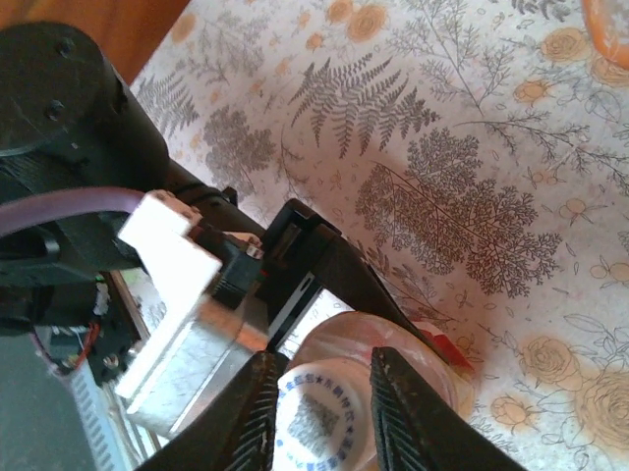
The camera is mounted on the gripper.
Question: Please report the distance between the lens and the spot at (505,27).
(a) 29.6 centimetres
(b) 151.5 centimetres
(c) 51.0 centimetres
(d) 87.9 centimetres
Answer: (a) 29.6 centimetres

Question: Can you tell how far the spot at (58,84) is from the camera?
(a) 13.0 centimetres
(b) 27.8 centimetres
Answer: (a) 13.0 centimetres

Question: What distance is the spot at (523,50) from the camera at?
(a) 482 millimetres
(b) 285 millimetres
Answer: (b) 285 millimetres

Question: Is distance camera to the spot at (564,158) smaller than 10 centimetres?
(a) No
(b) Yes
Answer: (a) No

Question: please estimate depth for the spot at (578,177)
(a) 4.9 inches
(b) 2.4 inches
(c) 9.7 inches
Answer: (c) 9.7 inches

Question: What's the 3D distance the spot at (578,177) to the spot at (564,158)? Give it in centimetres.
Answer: 1.6 centimetres

